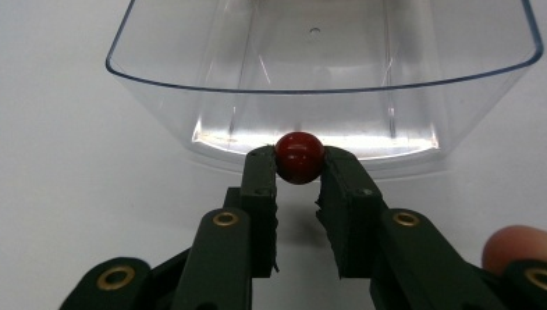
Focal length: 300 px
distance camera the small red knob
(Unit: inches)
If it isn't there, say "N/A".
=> approximately 4.0in
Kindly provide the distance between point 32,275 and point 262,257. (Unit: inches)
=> approximately 4.3in
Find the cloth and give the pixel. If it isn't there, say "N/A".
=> N/A
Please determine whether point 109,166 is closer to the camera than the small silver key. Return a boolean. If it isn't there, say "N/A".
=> N/A
